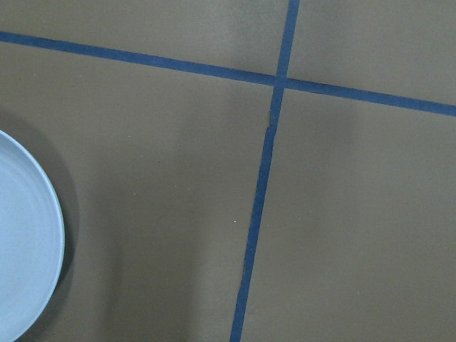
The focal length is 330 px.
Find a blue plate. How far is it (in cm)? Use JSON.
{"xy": [25, 242], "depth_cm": 31.8}
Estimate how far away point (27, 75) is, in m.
0.320
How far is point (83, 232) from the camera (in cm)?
32.2
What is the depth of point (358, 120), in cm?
31.7
